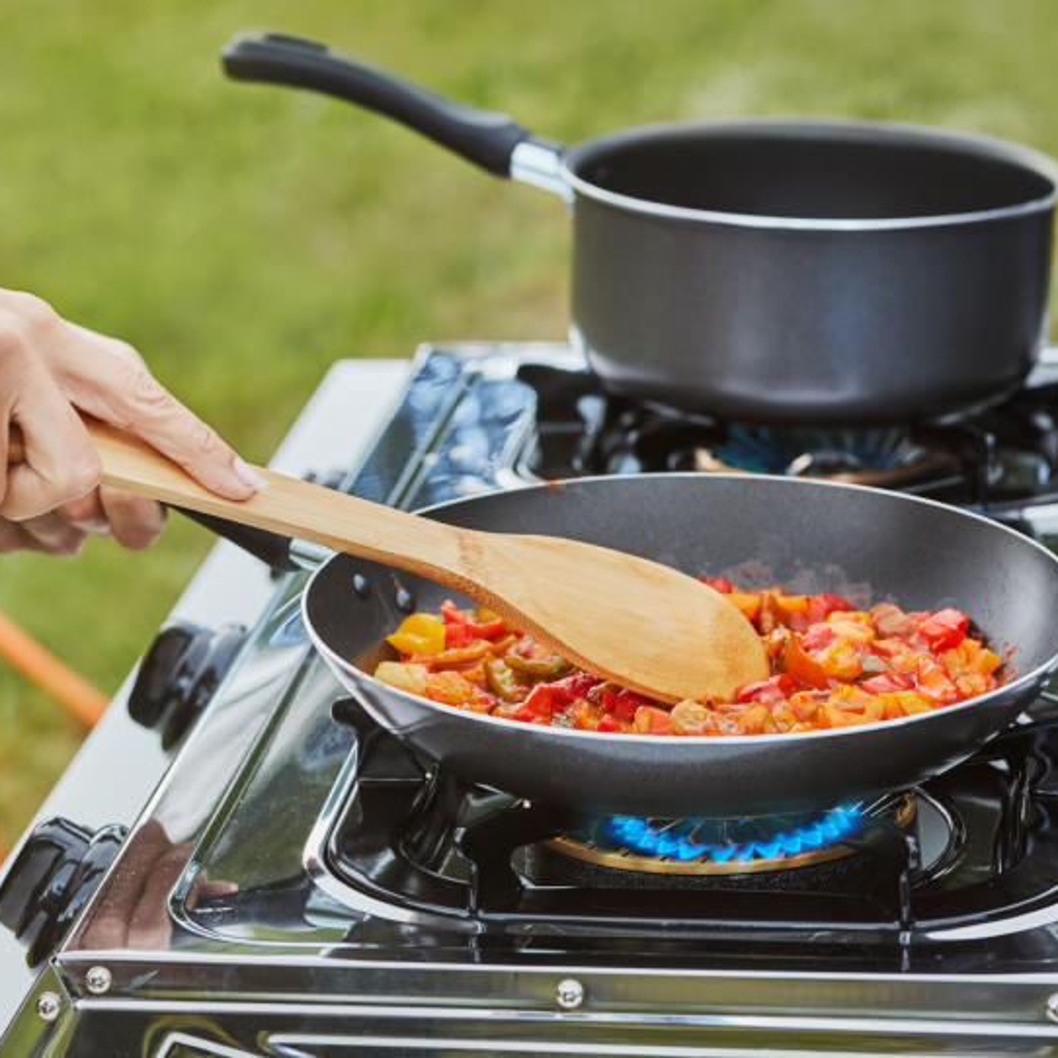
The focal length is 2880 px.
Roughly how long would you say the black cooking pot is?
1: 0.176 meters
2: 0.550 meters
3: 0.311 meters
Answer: 3
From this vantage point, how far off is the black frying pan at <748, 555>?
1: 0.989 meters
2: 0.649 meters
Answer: 1
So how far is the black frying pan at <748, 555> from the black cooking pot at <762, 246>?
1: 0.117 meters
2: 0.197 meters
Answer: 1
